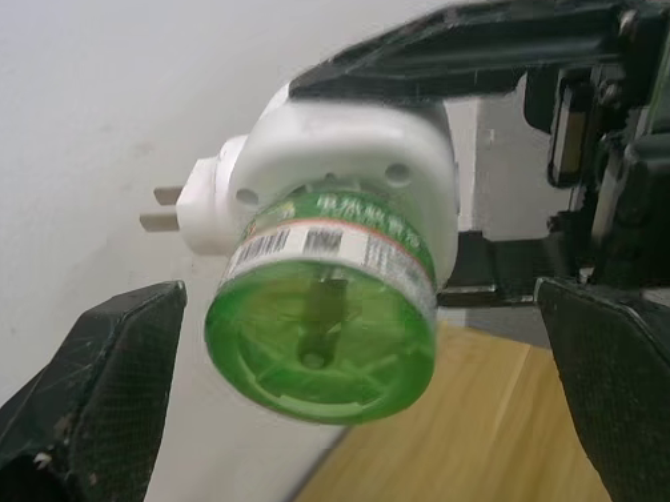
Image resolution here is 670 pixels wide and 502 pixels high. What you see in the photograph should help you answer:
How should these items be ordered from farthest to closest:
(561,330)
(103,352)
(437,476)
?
1. (437,476)
2. (561,330)
3. (103,352)

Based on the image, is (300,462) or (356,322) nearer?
(356,322)

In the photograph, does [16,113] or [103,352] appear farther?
[16,113]

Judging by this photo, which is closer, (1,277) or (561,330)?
(561,330)

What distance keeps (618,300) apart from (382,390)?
42 millimetres

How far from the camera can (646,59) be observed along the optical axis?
10.6cm

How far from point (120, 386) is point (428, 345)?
50mm

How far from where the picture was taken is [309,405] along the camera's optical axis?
102 millimetres

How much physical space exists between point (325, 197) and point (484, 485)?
378 mm

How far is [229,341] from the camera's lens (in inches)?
3.80

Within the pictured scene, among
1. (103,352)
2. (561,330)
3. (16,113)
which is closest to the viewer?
(103,352)

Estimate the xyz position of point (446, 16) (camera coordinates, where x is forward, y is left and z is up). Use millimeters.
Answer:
(107, -23, 48)

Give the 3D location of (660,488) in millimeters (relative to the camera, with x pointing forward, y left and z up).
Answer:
(67, -42, -30)

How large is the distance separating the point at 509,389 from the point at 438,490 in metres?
0.145

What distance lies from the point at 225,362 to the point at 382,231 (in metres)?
0.039

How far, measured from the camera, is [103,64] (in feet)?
0.907

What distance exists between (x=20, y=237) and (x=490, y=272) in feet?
0.743

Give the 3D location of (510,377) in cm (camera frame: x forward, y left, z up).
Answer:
(51.8, -17.3, -12.5)

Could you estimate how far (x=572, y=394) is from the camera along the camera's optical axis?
91 mm

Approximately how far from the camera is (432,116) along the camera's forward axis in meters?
0.113

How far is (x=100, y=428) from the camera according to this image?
6.4cm

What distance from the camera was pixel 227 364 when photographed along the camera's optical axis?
100 millimetres

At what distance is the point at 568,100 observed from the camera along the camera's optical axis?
0.132 m
